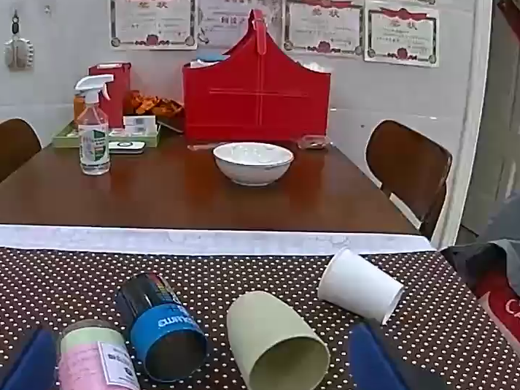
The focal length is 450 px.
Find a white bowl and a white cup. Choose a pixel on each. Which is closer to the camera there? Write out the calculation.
White bowl: pixel (251, 165), depth ≈ 86.8 cm
White cup: pixel (351, 283), depth ≈ 49.0 cm
Comparison: 49.0 < 86.8
Closer to the camera: white cup
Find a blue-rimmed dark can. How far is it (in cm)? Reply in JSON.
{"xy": [165, 336], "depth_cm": 40.6}
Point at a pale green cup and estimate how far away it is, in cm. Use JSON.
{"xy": [267, 323], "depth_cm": 38.8}
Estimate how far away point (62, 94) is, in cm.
139.4
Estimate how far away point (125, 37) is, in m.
1.326
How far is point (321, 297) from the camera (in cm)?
51.7
